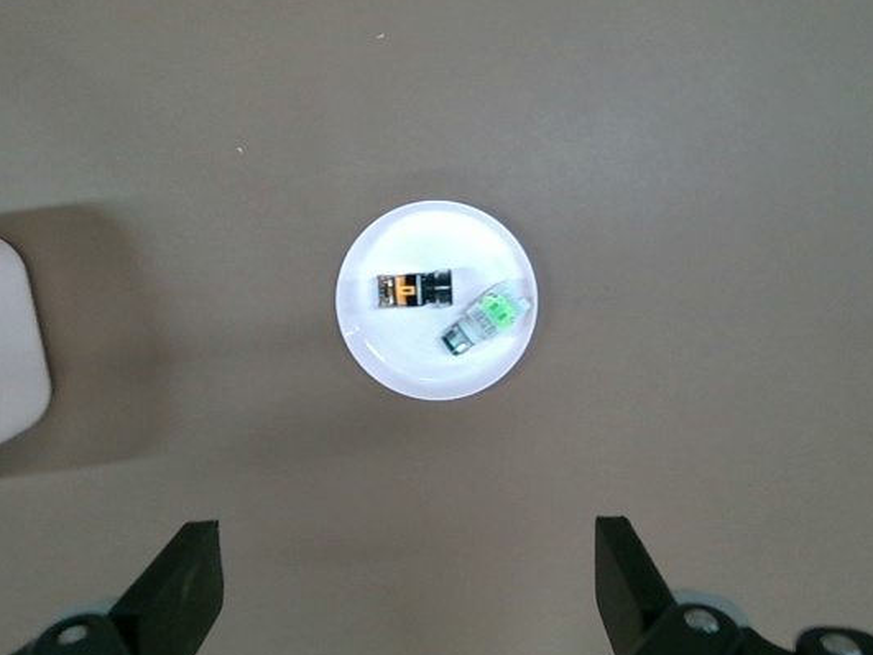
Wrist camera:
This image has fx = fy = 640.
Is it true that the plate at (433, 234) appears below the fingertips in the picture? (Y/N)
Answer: N
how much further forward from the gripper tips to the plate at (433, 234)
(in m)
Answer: 0.434 m
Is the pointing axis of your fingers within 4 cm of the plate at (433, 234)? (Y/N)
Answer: N
